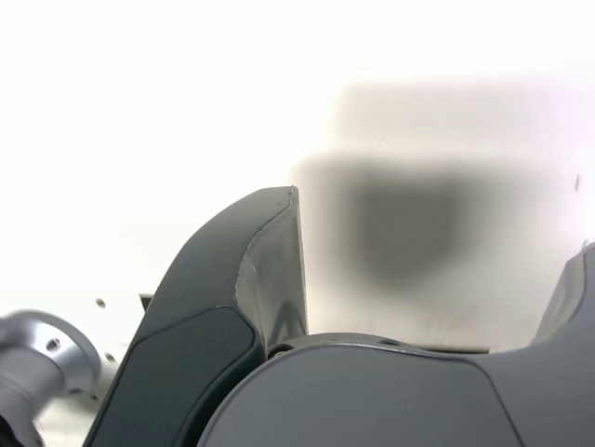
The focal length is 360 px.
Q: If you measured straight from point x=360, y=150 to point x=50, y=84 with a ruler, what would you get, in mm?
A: About 209 mm
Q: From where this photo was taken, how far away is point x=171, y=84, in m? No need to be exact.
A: About 0.23 m
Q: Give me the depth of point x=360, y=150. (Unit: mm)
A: About 230 mm
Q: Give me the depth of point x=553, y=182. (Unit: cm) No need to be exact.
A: About 22 cm
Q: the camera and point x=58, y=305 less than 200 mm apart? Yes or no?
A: No
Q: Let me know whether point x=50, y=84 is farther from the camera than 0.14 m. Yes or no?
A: Yes
